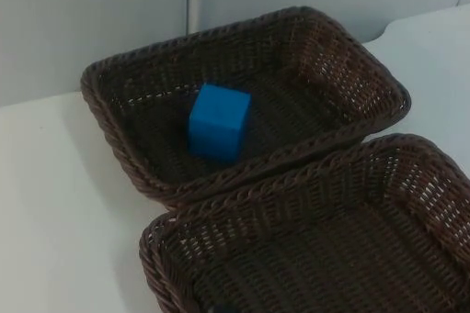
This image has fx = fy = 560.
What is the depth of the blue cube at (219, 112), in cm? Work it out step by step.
True size ≈ 6.9 cm
Edge pixels: (208, 157), (226, 88)
Size in pixels = √((226 - 208)² + (157 - 88)²) = 71 px
Distance = focal length · true size / size in pixels = 560 · 6.9 / 71 = 54.4 cm
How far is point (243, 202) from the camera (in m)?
0.48
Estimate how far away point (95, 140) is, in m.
0.60
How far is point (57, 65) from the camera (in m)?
0.60
